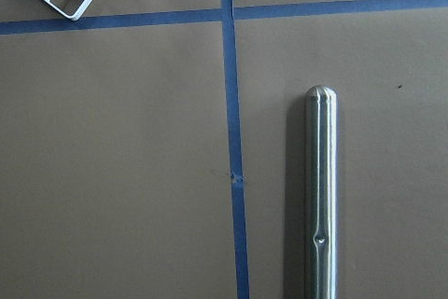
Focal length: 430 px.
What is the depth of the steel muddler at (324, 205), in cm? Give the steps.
Real span ~ 2.3 cm
Edges: (306, 205), (337, 205)
Apparent span = 337 - 306 = 31 px
Distance from the camera = focal length * real span / apparent span = 430 * 2.3 / 31 = 31.9 cm
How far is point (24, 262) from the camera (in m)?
0.352
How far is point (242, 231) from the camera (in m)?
0.353
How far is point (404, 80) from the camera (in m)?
0.350
